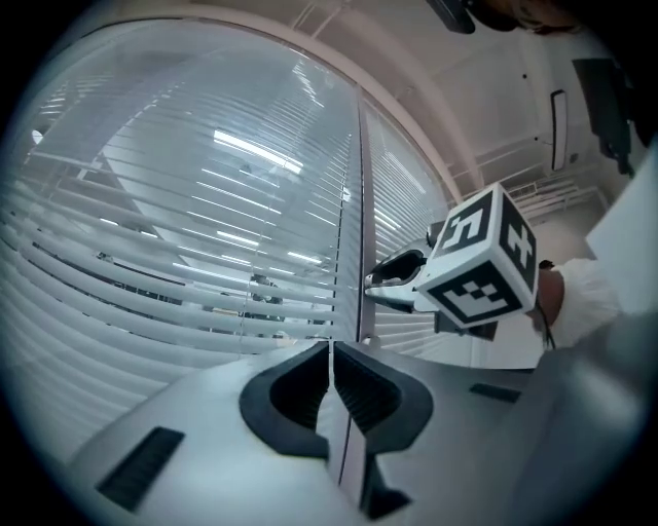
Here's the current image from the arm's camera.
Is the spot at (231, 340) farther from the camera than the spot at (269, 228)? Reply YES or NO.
NO.
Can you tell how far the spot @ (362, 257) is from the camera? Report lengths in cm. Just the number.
26.2
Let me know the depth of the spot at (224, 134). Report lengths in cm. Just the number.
17.7
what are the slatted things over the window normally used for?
blocking light and giving privacy
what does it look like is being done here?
someone seems to be using hand-held grippers near a window with blinds, though the exact task isn't clear.
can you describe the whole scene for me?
it's a fisheye view of a bright indoor space with a large window covered by horizontal white blinds. a gripper with black-edged fingers is at the bottom, and on the right there's another gripper with a white cube covered in black and white square markers. part of a person's arm with a white sleeve shows behind the cube, and there are pipes and a light up on the ceiling.
